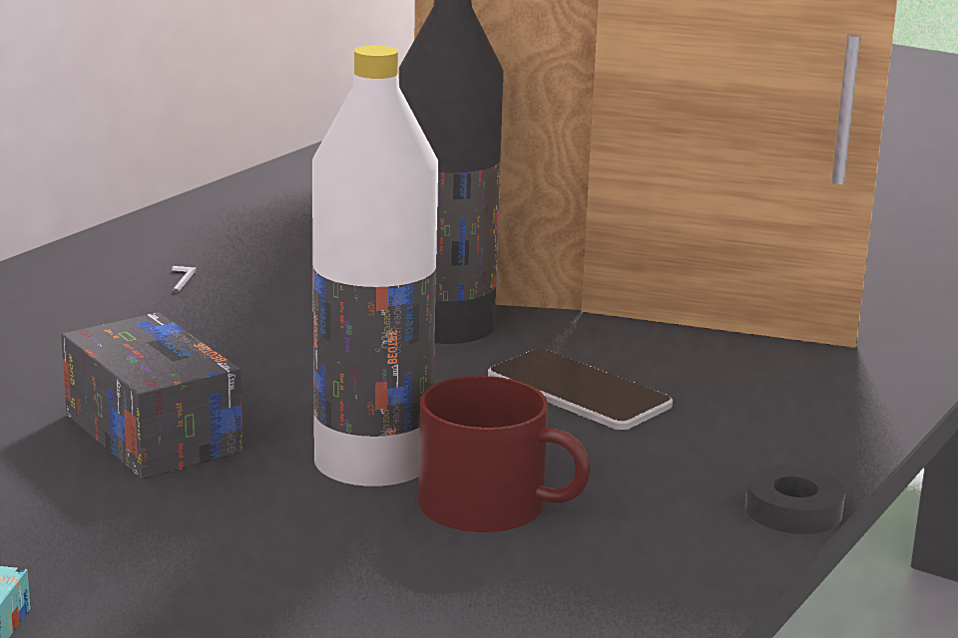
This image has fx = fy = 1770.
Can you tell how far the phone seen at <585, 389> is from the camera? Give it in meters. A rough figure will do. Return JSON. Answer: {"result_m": 1.4}
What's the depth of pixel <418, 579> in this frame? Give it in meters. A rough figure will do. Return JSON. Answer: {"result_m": 1.2}
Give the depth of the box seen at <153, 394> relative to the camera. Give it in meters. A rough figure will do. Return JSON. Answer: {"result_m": 1.3}
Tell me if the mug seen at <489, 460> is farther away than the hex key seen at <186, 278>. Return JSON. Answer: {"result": false}
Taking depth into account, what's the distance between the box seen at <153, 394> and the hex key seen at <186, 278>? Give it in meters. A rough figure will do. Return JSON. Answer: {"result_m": 0.4}
